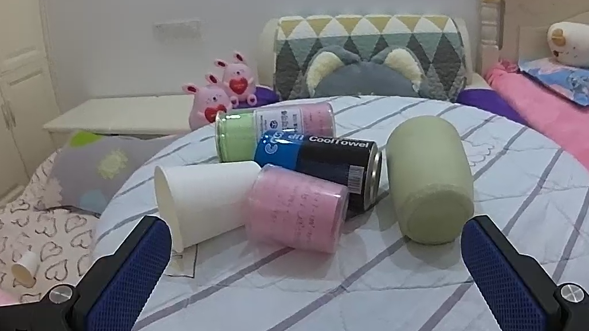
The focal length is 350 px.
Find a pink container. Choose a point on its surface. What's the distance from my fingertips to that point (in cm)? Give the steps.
Where the fingertips would meet: pixel (312, 209), depth ≈ 13.1 cm
Pink container: pixel (294, 209), depth ≈ 25.0 cm
Forward = object depth - fingertip depth = 25.0 - 13.1 = 11.9 cm
Right of the fingertips ≈ -1.4 cm
Down from the fingertips ≈ 3.2 cm
Total distance = sqrt(forward^2 + right^2 + down^2) = sqrt(11.9^2 + (-1.4)^2 + 3.2^2) = 12.4 cm
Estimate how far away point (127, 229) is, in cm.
28.6
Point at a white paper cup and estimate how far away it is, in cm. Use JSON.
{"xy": [201, 201], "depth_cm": 25.7}
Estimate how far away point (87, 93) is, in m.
1.661
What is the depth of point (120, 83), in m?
1.601
